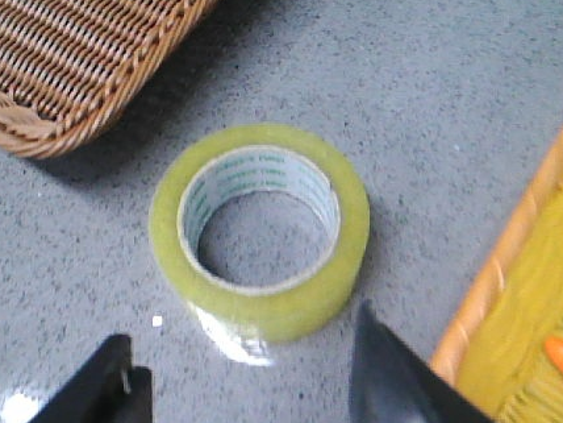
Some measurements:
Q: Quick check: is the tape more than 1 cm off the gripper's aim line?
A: Yep
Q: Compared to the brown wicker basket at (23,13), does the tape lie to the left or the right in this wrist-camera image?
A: Right
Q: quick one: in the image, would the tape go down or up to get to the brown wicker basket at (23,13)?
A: Up
